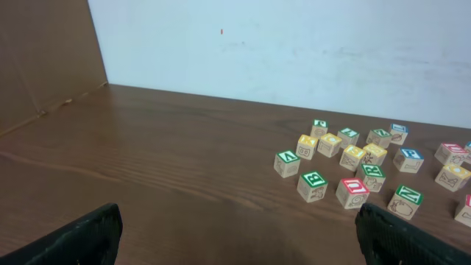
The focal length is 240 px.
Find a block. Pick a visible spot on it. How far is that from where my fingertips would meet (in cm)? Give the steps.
Where the fingertips would meet: at (234, 217), depth ≈ 9.5 cm
Block: at (313, 183), depth ≈ 33.7 cm
Ahead = object depth − fingertip depth = 33.7 − 9.5 = 24.2 cm
Right of the fingertips ≈ 10.8 cm
Down from the fingertips ≈ 3.8 cm
Straight-line distance = √(ahead² + right² + down²) = √(24.2² + 10.8² + 3.8²) = 26.8 cm
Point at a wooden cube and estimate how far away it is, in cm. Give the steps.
Location: (352, 192)
Edges: (352, 178), (352, 207)
Size in pixels = 207 − 178 = 29 px
Physical size ≈ 4.1 cm
Distance from the camera = focal length × physical size ÷ size in pixels = 240 × 4.1 ÷ 29 = 33.9 cm
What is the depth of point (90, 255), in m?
0.078
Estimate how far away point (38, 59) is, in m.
0.509
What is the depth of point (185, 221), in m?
0.312
